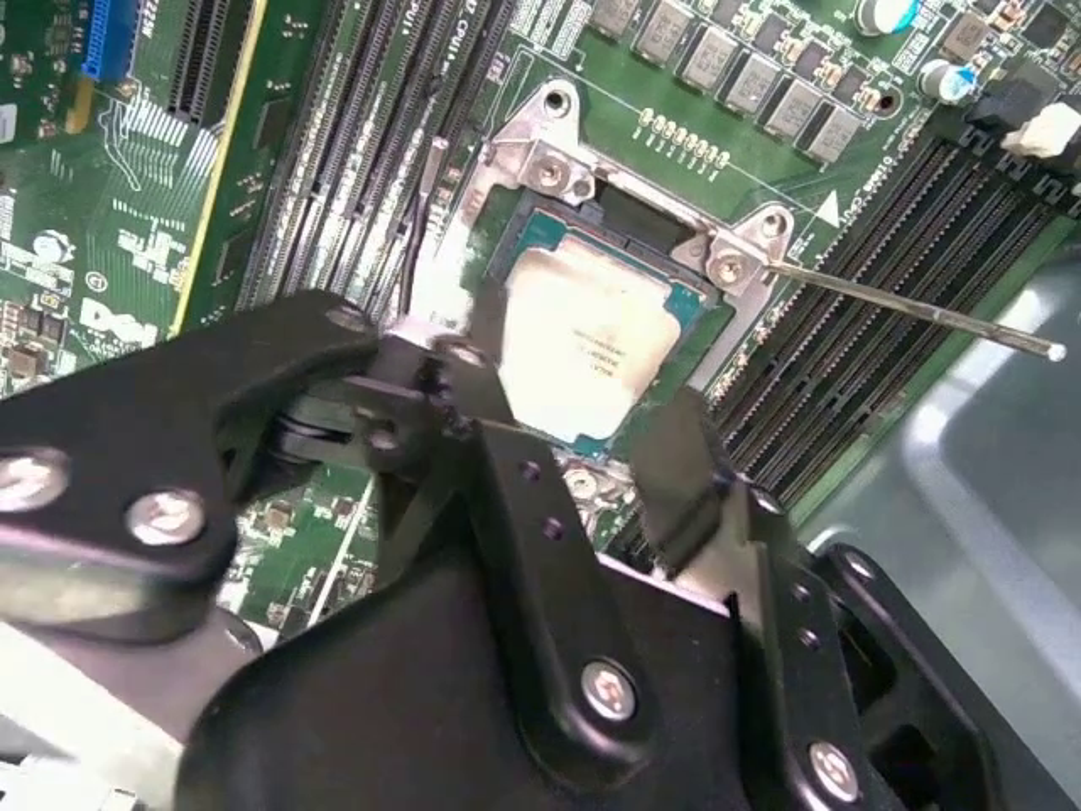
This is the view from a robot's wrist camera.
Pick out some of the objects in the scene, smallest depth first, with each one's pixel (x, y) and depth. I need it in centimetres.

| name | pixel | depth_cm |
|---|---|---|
| metal lever rod | [1012, 338] | 10.0 |
| white plastic connector | [1048, 134] | 12.7 |
| black expansion slot | [213, 32] | 12.8 |
| blue connector | [114, 22] | 13.0 |
| cylindrical capacitor | [948, 83] | 13.1 |
| black memory slot | [369, 46] | 13.6 |
| black memory slot | [419, 76] | 13.9 |
| black memory slot | [460, 122] | 14.4 |
| green motherboard | [632, 174] | 14.9 |
| black memory slot | [855, 250] | 15.2 |
| black expansion slot | [946, 227] | 15.3 |
| black memory slot | [343, 255] | 15.8 |
| black memory slot | [255, 271] | 15.9 |
| black memory slot | [848, 321] | 16.1 |
| black memory slot | [875, 345] | 16.5 |
| black memory slot | [896, 365] | 16.8 |

